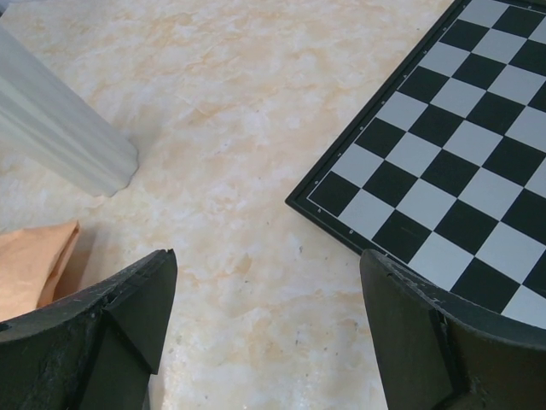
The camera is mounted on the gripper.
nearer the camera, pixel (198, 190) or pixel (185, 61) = pixel (198, 190)
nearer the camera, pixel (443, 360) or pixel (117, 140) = pixel (443, 360)
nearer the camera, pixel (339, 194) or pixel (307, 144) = pixel (339, 194)
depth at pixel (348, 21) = 454 millimetres
